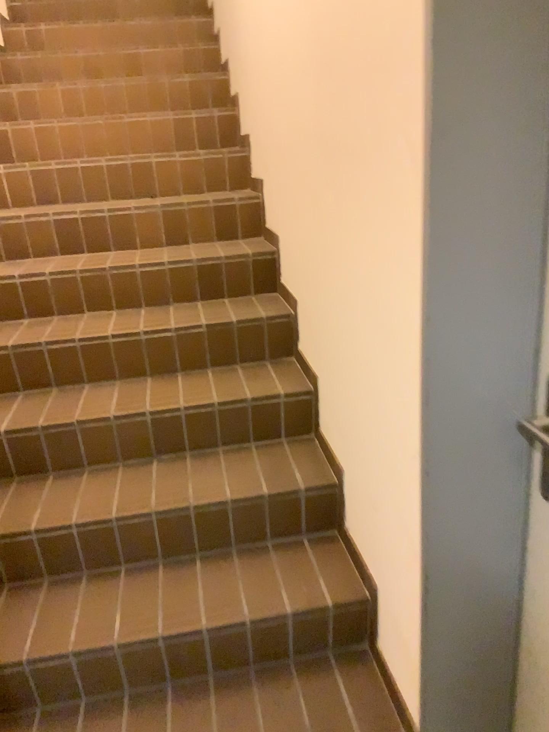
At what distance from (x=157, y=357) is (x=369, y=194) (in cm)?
109

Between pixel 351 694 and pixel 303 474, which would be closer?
pixel 351 694

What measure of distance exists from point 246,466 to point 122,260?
3.34 ft

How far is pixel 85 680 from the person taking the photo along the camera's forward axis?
4.83ft

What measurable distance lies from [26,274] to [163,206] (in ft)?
2.13

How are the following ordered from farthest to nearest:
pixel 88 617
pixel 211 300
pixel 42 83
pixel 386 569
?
1. pixel 42 83
2. pixel 211 300
3. pixel 88 617
4. pixel 386 569

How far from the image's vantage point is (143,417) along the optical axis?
6.10 ft

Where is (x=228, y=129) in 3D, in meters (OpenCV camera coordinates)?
(-0.21, -1.09, 2.89)

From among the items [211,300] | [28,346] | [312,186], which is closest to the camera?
[312,186]

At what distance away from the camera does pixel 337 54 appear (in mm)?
1312

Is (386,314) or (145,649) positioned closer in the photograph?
(386,314)

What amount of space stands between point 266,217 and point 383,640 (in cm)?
163

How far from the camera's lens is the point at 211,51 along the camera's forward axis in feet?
10.9

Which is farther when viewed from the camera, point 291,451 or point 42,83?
point 42,83

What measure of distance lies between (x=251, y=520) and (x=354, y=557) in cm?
30

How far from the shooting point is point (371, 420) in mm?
1384

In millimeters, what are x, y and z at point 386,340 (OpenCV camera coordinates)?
(227, -36, 1222)

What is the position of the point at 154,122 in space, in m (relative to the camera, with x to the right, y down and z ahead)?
(-0.58, -1.15, 2.97)

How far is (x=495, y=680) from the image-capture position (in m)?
1.18

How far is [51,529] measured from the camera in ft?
5.36

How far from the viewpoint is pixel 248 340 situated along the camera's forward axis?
214 cm

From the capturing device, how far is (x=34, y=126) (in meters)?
2.83

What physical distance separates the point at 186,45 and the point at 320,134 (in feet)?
7.46
